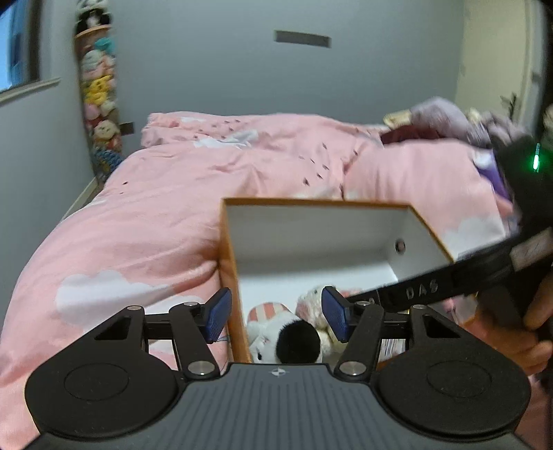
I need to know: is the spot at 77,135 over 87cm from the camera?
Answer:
yes
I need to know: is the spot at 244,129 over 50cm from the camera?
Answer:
yes
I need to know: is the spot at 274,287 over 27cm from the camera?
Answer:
yes
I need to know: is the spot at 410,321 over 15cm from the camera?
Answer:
no
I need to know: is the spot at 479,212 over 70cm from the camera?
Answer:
no
